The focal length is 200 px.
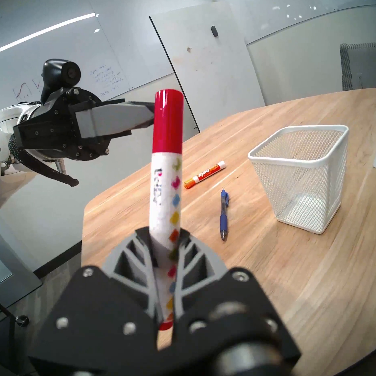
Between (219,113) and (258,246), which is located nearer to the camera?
(258,246)

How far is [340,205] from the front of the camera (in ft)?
0.87

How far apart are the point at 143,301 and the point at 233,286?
34 mm

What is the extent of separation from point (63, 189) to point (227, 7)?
286.4 cm

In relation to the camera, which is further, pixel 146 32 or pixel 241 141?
pixel 146 32

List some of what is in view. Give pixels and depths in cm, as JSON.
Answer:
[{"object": "red-capped marker", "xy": [166, 164], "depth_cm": 10.6}]

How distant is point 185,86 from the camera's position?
1980 millimetres

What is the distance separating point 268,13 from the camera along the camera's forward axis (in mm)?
1977

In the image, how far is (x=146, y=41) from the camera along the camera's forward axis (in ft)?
6.26

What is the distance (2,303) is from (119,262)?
245.8cm

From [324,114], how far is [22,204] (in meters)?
2.20

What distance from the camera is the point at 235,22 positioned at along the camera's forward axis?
2192 mm

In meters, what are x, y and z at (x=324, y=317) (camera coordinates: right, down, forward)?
(0.127, 0.118, 0.159)

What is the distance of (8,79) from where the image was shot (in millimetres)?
1275

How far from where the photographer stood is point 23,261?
1.62m

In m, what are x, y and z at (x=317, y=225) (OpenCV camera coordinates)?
(0.157, 0.046, 0.234)

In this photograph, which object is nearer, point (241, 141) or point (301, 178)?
point (301, 178)

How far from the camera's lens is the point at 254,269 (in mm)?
238
